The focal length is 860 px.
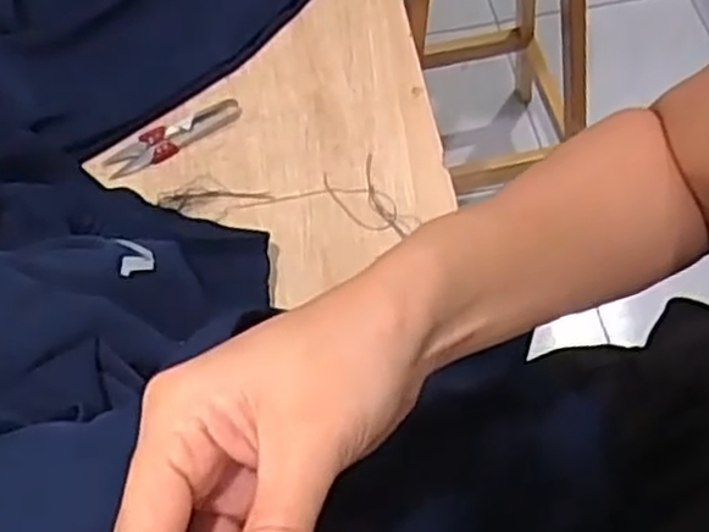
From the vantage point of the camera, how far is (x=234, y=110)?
0.64 meters

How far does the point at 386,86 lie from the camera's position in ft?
2.11

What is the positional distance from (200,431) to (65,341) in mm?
186

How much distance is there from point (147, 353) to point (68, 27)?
0.36 m

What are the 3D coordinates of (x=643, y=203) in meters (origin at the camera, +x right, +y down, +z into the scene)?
(0.132, -0.029, 0.390)

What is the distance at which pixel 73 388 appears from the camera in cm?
39.3

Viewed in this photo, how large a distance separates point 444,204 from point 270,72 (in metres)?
0.17

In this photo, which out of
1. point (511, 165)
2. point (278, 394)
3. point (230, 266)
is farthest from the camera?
point (511, 165)

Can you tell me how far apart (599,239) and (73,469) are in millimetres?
241

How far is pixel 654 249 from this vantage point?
398 millimetres

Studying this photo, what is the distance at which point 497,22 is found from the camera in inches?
69.38

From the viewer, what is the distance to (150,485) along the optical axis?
0.808 ft

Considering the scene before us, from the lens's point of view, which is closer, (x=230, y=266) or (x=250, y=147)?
(x=230, y=266)

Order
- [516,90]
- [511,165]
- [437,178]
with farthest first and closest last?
1. [516,90]
2. [511,165]
3. [437,178]

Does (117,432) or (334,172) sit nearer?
(117,432)

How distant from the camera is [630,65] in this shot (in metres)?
1.63

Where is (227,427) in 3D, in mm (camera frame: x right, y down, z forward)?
(-37, 47, 254)

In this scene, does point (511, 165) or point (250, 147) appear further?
point (511, 165)

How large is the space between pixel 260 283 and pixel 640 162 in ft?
0.79

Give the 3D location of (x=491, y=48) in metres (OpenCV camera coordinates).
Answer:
(0.232, -0.370, 1.461)

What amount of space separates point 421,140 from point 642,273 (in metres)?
0.24

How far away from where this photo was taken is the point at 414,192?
1.939ft

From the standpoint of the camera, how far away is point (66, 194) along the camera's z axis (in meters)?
0.58
